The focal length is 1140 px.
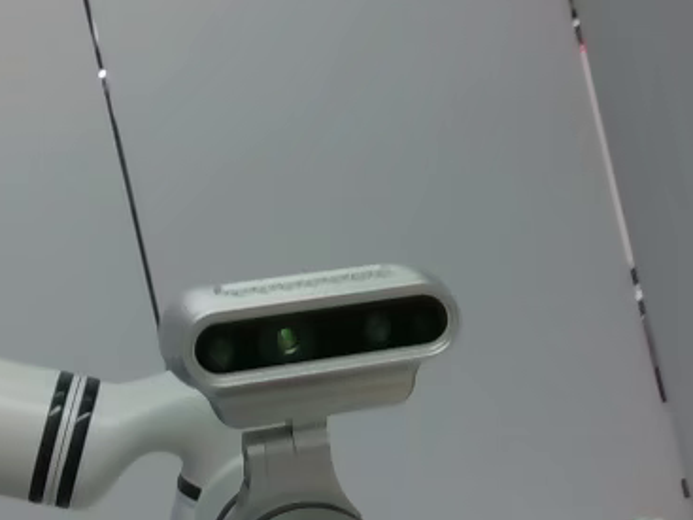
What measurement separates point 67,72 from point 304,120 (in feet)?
0.625

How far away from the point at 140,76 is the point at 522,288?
0.357m

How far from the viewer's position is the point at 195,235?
0.896 meters

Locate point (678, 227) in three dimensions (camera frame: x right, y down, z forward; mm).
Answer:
(255, -25, 902)

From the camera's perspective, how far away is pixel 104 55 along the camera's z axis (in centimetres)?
88.2

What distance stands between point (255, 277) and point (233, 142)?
0.356 feet

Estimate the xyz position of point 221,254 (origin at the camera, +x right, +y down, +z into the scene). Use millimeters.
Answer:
(-99, -5, 901)

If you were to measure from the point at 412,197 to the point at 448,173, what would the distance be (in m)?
0.037

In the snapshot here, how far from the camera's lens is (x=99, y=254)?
87.8cm

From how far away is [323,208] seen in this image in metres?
0.922

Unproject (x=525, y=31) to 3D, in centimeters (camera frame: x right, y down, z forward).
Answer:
(14.9, -19.1, 97.0)

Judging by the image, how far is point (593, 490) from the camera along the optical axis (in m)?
0.974

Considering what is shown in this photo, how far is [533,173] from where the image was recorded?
3.172ft

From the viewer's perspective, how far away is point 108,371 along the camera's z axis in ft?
2.882

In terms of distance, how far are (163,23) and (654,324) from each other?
18.61 inches

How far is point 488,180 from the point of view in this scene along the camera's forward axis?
3.140ft

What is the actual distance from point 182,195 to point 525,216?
0.943ft

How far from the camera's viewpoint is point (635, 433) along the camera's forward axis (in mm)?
983
